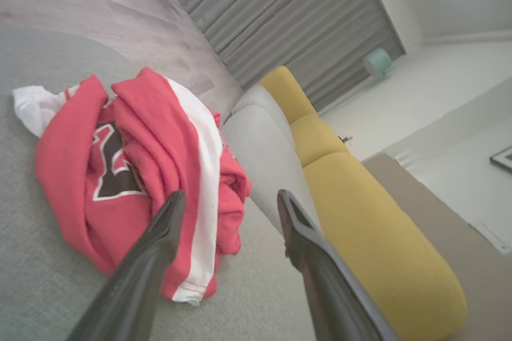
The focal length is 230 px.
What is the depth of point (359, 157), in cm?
192.2
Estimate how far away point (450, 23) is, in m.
2.380
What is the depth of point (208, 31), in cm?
324.9
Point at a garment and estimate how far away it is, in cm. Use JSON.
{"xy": [128, 150], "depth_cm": 16.3}
